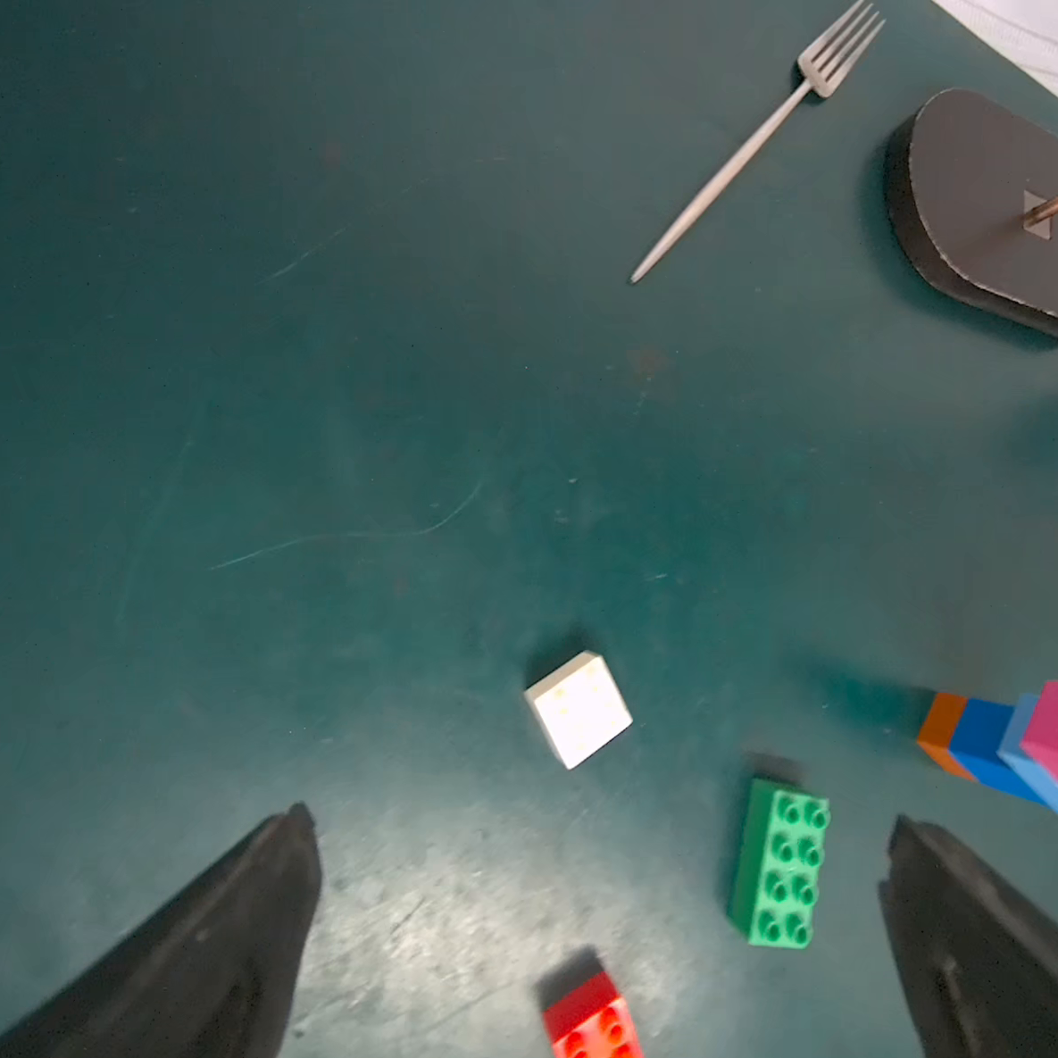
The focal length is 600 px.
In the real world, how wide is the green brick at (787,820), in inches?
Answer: 1.4 in.
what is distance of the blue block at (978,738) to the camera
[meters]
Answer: 0.301 m.
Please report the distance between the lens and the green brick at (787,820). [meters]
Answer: 0.275 m.
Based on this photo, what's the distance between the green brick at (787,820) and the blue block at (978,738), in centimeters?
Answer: 11.0 cm.
